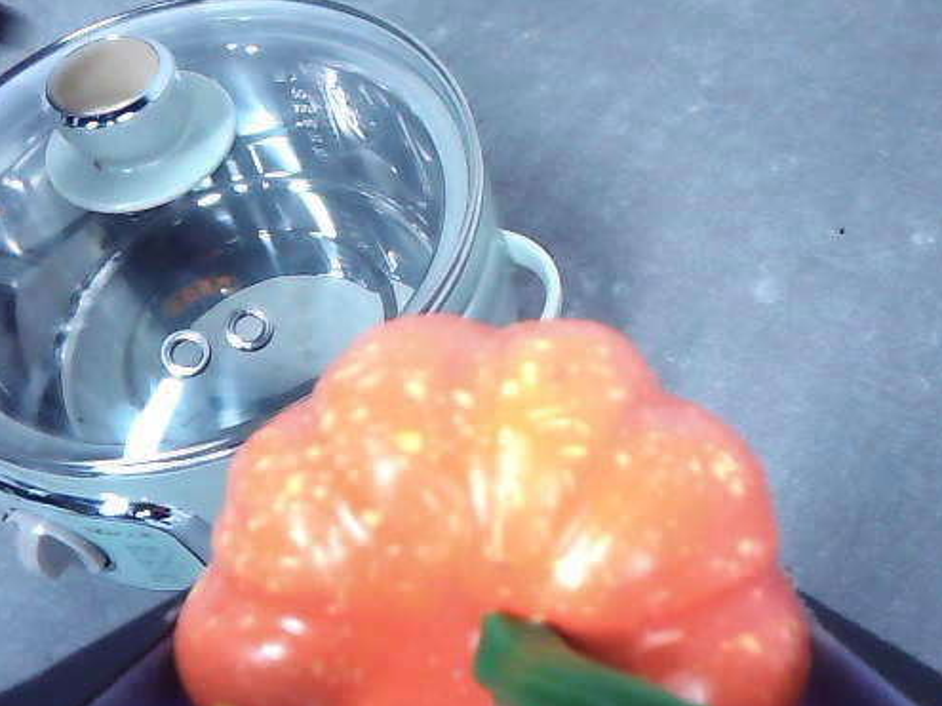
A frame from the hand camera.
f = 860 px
If I poke the pot seen at (80,528) on its left side, will it slide toward the centre of the photo? Yes.
Poking the pot seen at (80,528) so it moves toward the image's vertical centre line: left or right side? Left.
